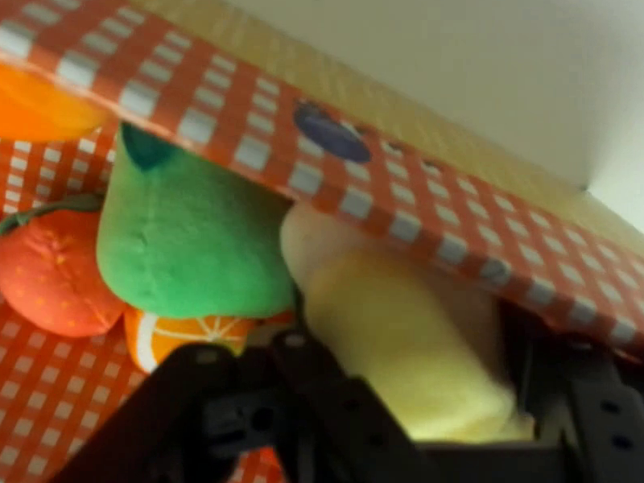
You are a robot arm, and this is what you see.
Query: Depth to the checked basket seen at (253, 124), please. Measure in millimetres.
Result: 104
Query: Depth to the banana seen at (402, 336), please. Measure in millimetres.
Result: 131
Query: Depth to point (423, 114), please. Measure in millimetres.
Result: 179
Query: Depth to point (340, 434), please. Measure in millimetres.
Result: 91
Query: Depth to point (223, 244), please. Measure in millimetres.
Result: 172
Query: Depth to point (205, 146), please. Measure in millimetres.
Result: 95
